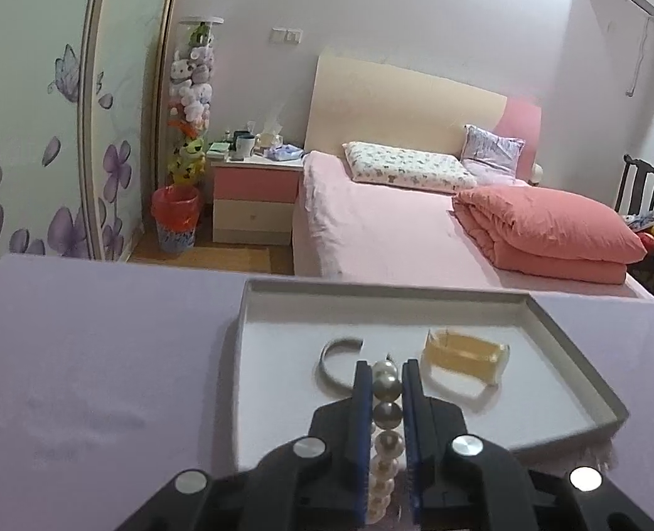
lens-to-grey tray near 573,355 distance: 318 millimeters
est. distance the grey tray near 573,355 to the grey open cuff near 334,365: 237 millimeters
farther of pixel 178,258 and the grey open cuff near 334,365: Pixel 178,258
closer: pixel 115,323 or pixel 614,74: Pixel 115,323
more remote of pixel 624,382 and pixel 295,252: Pixel 295,252
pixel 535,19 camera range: 1765 millimeters
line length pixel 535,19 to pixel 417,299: 2380 millimeters
